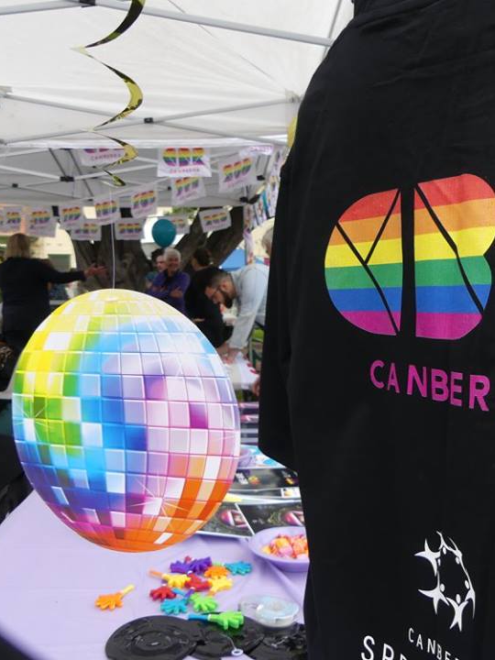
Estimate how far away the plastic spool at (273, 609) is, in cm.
121.6
